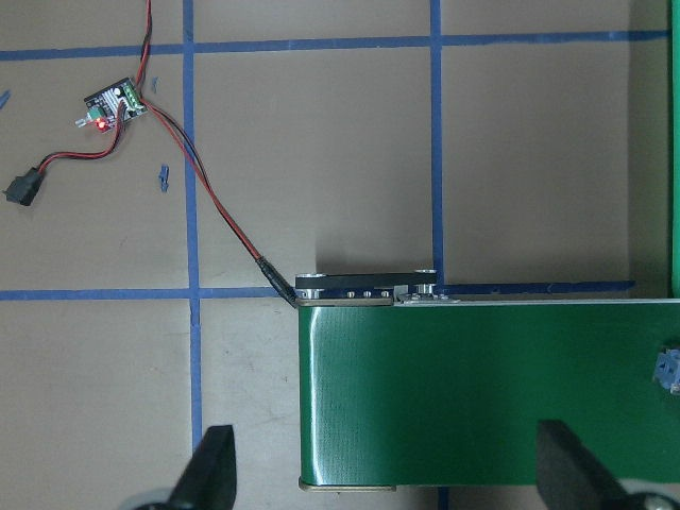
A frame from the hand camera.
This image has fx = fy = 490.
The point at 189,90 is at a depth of 19.0 inches.
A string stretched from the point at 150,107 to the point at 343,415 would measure 13.5 inches.
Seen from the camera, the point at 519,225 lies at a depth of 18.7 inches.
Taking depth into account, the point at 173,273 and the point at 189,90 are 7.1 inches apart.
